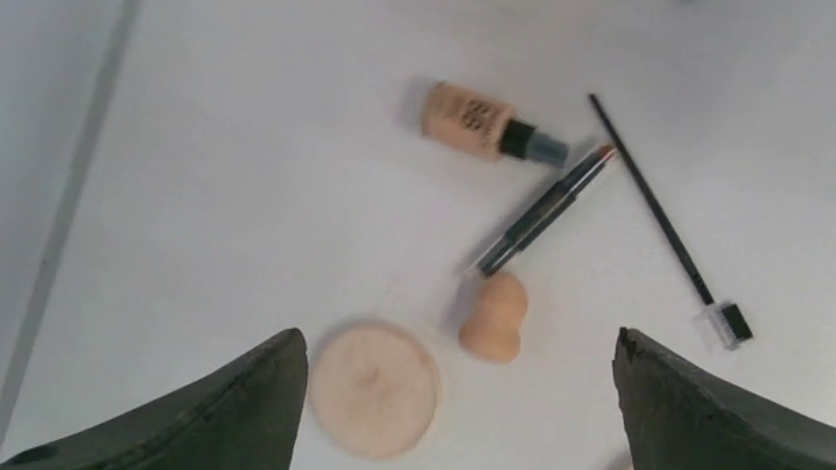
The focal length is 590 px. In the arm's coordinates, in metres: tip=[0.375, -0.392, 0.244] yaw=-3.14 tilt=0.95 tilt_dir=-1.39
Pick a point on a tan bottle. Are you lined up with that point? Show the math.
Tan bottle: pixel (468, 118)
Going straight down, the gripper lands at: (550, 316)
Error right in the image: about -0.043 m
Error up in the image: about 0.118 m
Image right, in the arm's axes = (cos(yaw), sin(yaw)) = (cos(-3.14), sin(-3.14)) = (-1.000, -0.002)
Image up, in the arm's axes = (-sin(yaw), cos(yaw)) = (0.002, -1.000)
Move = error right * image right + error up * image up = -0.043 * (-1.000, -0.002) + 0.118 * (0.002, -1.000) = (0.043, -0.118) m
Goal = tip + move = (0.375, -0.392) + (0.043, -0.118) = (0.418, -0.510) m
Distance to move = sqrt(0.043^2 + (-0.118)^2) = 0.126 m
Lined up (within 0.02 m)? 0.126 >= 0.02, so no
